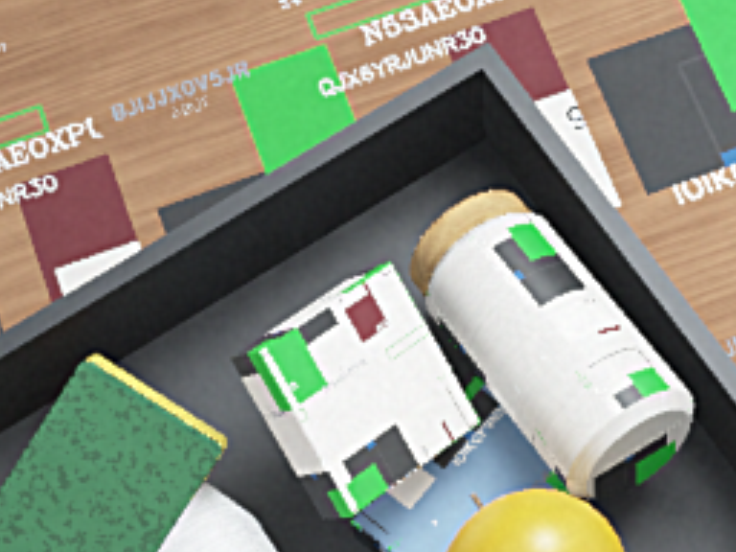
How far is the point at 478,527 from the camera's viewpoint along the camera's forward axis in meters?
0.963

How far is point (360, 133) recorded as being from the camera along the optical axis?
41.66 inches

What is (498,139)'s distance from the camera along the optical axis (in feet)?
3.645

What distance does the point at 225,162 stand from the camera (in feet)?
3.744

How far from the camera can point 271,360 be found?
3.206ft

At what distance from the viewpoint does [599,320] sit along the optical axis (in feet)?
3.289

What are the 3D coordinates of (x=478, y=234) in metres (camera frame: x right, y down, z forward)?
(0.049, -0.018, 1.029)

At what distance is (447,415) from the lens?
1.015 metres

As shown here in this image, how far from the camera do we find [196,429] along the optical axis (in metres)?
1.000

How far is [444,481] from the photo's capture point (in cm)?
103.7
